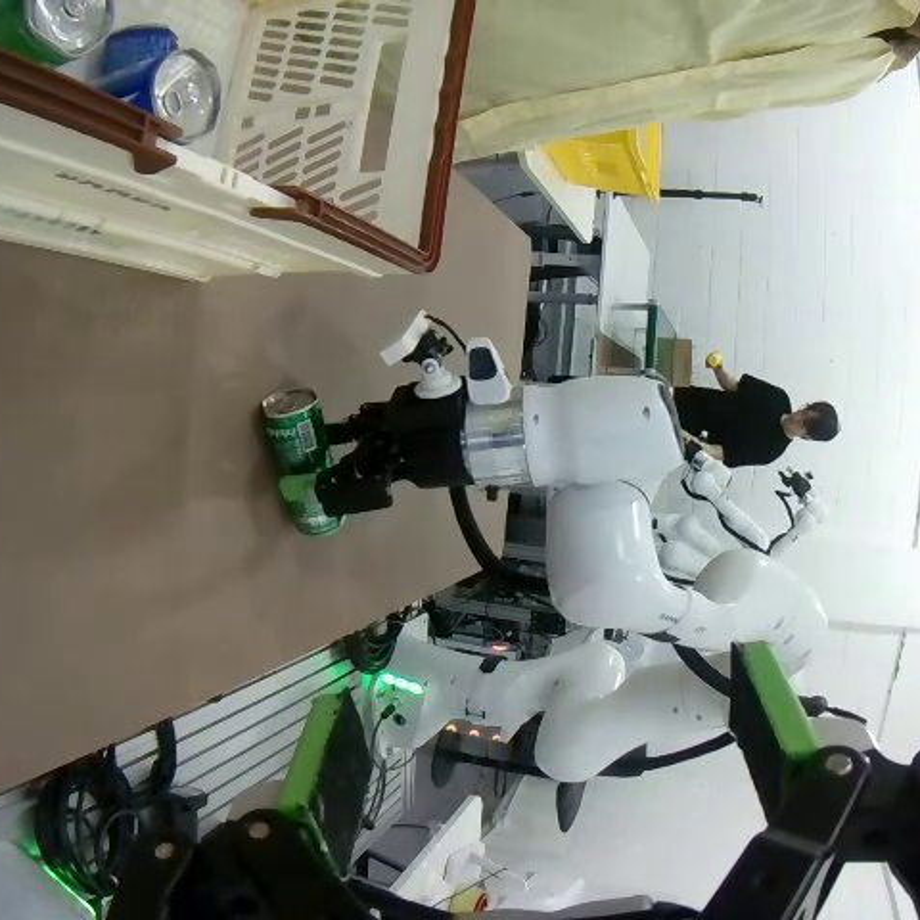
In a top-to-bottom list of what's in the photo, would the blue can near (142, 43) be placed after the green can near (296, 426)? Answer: no
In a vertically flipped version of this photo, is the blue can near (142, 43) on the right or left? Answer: left
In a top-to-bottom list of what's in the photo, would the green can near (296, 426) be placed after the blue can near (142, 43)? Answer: yes
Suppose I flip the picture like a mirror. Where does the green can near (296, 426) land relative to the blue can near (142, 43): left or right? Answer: left
